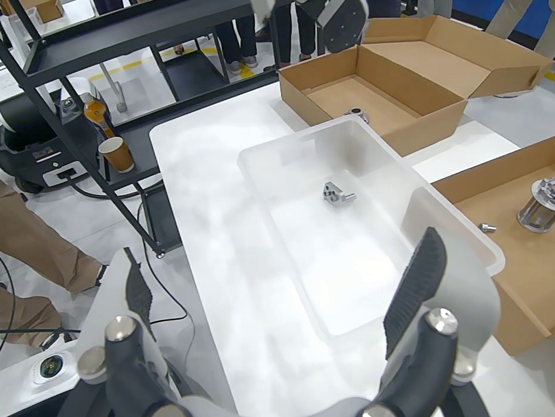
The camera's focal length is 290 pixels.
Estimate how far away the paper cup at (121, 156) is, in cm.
87.0
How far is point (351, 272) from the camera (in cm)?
37.5
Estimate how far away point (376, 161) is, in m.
0.429
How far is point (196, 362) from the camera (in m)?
0.942
